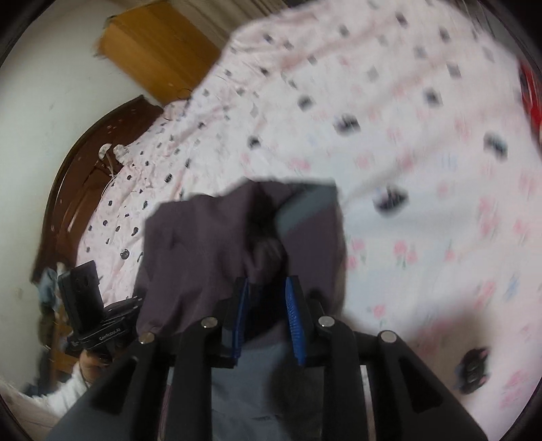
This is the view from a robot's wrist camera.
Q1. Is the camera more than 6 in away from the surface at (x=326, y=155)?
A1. yes

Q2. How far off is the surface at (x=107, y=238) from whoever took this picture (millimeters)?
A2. 748 mm

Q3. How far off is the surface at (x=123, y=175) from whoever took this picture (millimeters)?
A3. 979 mm

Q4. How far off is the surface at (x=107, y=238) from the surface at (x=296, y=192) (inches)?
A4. 36.6 in

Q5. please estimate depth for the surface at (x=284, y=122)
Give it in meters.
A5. 0.320 m

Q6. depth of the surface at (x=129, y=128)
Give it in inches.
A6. 50.2 in

